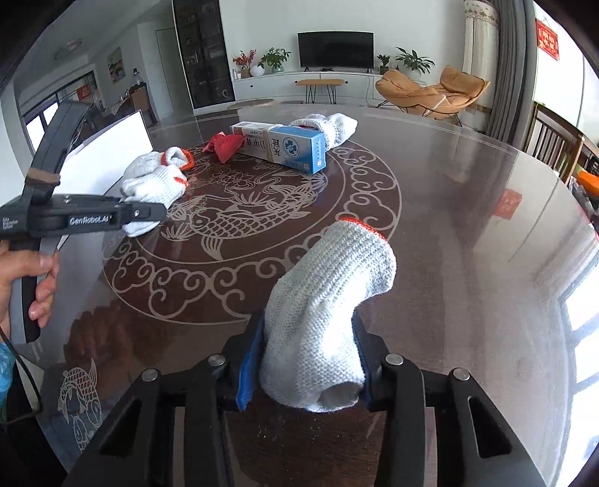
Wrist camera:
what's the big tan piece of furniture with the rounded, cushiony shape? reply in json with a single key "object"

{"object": "lounge chair"}

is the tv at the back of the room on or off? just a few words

looks switched off

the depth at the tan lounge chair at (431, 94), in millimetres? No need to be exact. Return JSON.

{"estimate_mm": 1060}

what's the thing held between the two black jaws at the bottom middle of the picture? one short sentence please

it's a white knitted glove or sock-like item, bunched up, with a red-orange edge.

